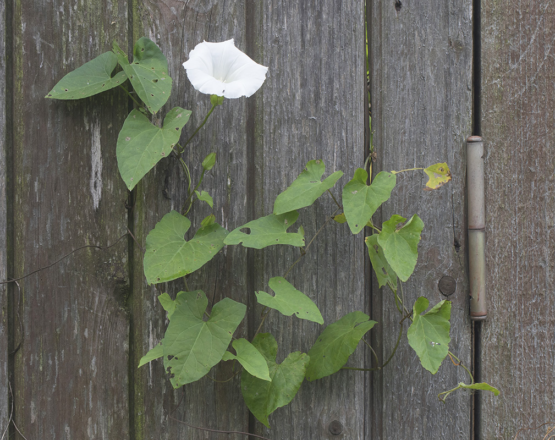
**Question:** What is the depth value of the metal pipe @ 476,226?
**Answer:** Roughly 42.6 cm from the viewpoint.

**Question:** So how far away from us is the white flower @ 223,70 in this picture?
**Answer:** Close to 39.8 cm.

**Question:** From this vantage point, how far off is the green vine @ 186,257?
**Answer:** Close to 39.1 cm.

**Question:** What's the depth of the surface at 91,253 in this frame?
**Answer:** I'd estimate 42.6 cm.

